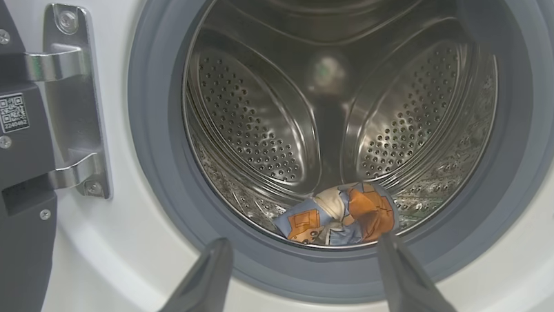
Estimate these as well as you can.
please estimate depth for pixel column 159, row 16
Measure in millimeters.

Estimated at 241 millimeters.

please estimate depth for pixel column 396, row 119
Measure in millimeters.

Estimated at 605 millimeters.

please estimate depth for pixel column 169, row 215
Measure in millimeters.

Estimated at 299 millimeters.

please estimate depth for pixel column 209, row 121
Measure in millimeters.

Estimated at 640 millimeters.

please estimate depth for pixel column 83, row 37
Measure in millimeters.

Estimated at 245 millimeters.

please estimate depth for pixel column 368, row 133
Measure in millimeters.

Estimated at 617 millimeters.

